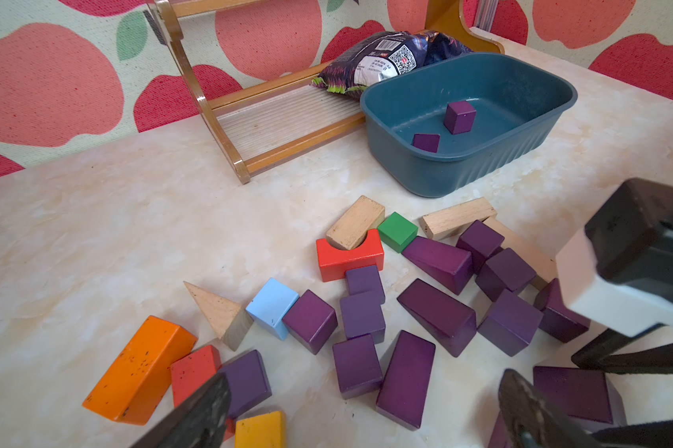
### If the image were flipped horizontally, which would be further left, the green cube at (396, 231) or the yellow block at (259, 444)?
The green cube.

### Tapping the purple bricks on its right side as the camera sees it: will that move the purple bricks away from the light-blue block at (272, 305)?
No.

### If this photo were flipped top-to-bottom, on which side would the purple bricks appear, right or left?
Right.

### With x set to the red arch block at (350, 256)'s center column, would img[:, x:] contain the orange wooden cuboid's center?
No.

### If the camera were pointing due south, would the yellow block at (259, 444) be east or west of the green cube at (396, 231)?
East.

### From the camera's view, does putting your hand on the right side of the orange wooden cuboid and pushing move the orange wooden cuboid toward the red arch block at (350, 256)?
No.

